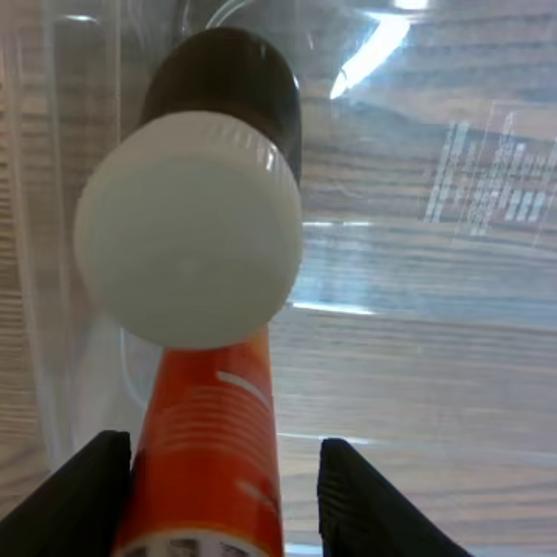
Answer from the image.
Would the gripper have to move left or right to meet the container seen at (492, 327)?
I'm going with right.
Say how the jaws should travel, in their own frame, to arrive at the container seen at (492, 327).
The gripper should go 10.7 centimetres to the right, 3.1 centimetres down and 9.7 centimetres forward.
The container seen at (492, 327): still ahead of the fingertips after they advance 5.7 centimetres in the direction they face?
Yes
